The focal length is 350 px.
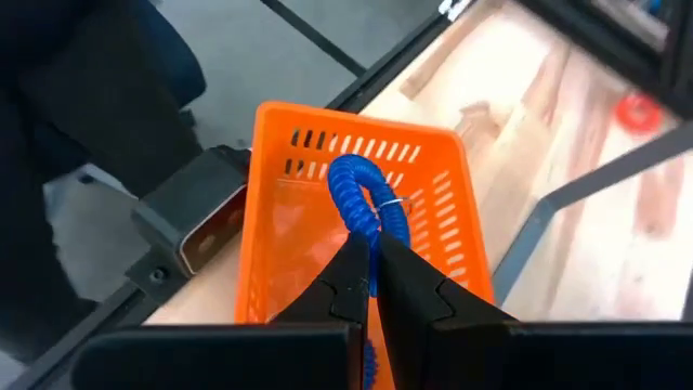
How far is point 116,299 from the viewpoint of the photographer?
0.168m

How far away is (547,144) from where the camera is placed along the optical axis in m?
0.316

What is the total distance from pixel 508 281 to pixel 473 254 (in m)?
0.084

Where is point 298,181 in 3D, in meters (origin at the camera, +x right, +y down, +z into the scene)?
(-0.029, -0.007, 0.219)

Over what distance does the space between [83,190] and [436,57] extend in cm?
102.2

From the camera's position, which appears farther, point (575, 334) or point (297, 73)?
point (297, 73)

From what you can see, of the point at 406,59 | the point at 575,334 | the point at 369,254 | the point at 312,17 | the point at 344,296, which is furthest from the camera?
the point at 312,17

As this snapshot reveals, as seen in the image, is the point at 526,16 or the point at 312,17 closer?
the point at 526,16

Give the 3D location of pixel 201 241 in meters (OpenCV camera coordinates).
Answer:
(-0.061, 0.021, 0.151)

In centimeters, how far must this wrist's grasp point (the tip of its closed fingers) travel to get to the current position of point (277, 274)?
9.9

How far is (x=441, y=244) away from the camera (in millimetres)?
199

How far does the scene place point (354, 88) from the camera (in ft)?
0.891

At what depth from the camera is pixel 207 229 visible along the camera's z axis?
0.486 feet

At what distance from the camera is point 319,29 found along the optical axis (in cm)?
148.1

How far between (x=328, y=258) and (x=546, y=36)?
0.373m

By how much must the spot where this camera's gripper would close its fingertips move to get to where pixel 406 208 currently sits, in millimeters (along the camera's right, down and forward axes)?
(30, -8, 126)

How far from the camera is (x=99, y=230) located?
0.920 meters

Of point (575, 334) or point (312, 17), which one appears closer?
point (575, 334)

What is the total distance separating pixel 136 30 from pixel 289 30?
1.082m

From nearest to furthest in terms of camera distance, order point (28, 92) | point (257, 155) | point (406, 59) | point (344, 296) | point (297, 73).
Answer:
1. point (344, 296)
2. point (257, 155)
3. point (406, 59)
4. point (28, 92)
5. point (297, 73)

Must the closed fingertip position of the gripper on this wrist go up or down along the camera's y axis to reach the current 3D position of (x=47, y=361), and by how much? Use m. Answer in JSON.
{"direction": "down", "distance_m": 0.054}

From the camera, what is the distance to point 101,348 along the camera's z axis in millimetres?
33

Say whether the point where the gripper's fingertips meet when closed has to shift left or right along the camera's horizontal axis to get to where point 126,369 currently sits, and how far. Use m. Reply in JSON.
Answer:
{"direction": "left", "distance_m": 0.032}

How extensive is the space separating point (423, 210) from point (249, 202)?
0.379ft

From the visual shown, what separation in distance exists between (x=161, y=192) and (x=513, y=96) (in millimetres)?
316

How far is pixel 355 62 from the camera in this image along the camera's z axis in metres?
1.453

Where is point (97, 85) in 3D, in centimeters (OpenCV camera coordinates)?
(-28.0, -12.2, 39.7)
